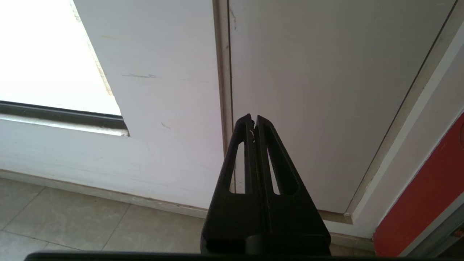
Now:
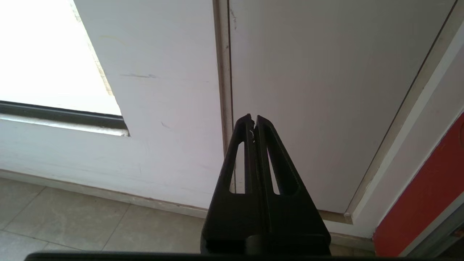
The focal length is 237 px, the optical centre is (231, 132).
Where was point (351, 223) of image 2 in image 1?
[351, 223]
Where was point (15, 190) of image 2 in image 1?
[15, 190]
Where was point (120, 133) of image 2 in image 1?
[120, 133]
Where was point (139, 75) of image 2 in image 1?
[138, 75]
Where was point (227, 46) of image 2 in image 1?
[227, 46]
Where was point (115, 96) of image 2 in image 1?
[115, 96]
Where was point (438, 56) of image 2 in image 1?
[438, 56]
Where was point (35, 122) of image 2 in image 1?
[35, 122]
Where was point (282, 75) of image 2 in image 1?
[282, 75]
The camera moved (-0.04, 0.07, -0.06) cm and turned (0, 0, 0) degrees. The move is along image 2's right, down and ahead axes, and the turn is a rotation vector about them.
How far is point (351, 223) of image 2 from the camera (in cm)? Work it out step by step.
Same point in image 1: (351, 223)
Lens distortion: small
With the camera's turn undone = (351, 223) rotated by (0, 0, 0) degrees = (351, 223)
Shift in x = 351 − 351 = 0 px, too small to triangulate
Estimated depth ≈ 100.9 cm
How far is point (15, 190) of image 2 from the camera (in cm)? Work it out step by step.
Same point in image 1: (15, 190)
Lens distortion: small
With the camera's turn undone = (15, 190) rotated by (0, 0, 0) degrees = (15, 190)
Shift in x = 15 − 15 = 0 px, too small to triangulate
Estimated depth ≈ 140.9 cm
